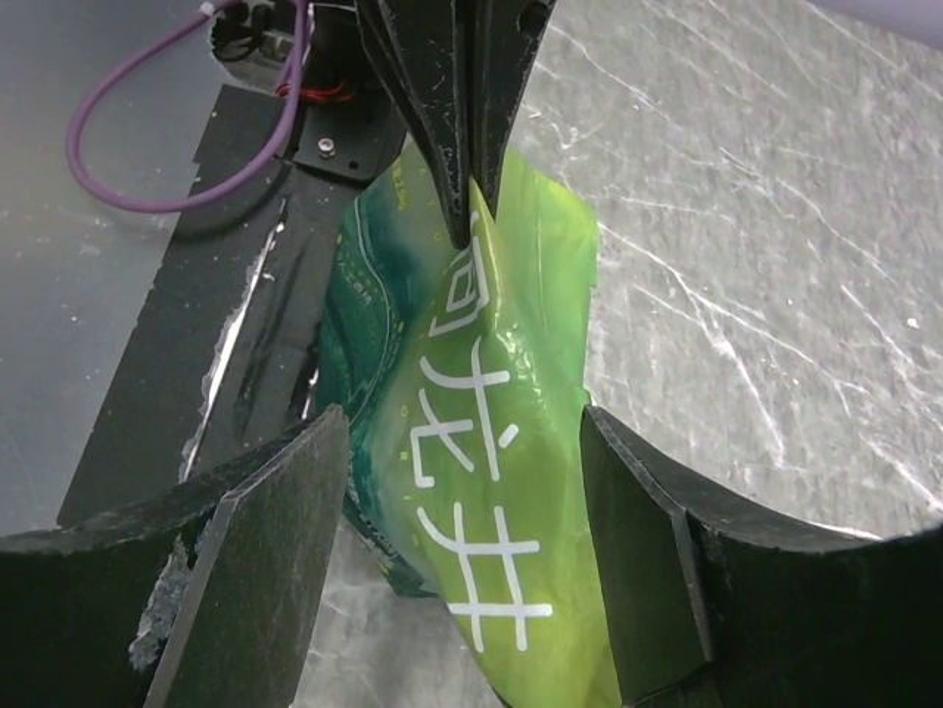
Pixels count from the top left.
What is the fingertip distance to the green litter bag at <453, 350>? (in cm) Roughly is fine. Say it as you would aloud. Three centimetres
